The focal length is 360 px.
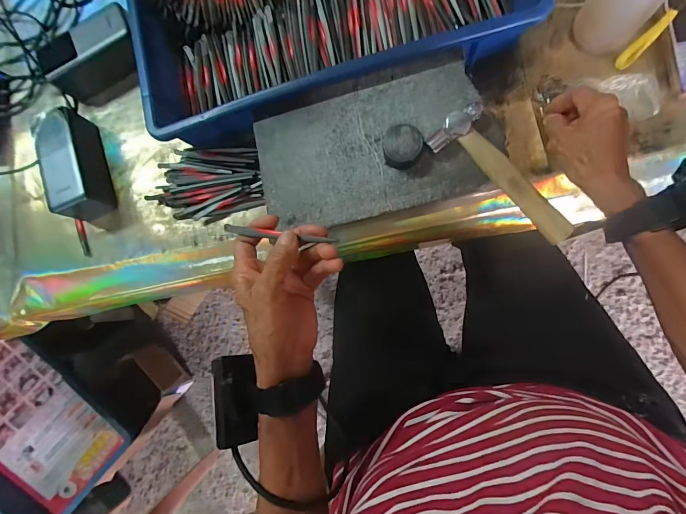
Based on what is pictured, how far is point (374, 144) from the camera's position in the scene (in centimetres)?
36.6

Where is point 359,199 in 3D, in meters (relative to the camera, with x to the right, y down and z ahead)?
(0.016, -0.058, 0.363)

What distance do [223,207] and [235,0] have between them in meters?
0.26

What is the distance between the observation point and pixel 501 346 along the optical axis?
44.8cm

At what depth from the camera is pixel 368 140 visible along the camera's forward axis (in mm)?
367

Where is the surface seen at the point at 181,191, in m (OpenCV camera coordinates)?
(-0.193, -0.079, 0.430)

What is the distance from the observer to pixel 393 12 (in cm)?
39.0

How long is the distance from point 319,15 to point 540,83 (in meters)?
0.26

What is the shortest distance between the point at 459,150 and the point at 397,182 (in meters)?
0.07

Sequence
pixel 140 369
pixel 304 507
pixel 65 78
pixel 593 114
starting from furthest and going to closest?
pixel 140 369 → pixel 65 78 → pixel 593 114 → pixel 304 507

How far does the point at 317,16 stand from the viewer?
39.8cm

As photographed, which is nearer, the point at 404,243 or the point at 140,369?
the point at 404,243

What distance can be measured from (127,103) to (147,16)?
0.11 metres

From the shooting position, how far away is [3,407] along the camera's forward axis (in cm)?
81.1

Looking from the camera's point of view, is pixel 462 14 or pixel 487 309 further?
pixel 487 309

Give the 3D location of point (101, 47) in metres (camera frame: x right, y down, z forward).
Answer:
(-0.291, -0.252, 0.433)

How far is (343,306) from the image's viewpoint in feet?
1.66

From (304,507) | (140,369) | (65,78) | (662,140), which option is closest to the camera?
(304,507)

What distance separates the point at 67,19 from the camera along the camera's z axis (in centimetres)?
50.5

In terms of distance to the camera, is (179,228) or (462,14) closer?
(462,14)

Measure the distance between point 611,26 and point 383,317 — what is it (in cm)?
40.2

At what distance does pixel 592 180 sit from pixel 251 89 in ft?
1.21

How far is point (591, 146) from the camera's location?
313 mm
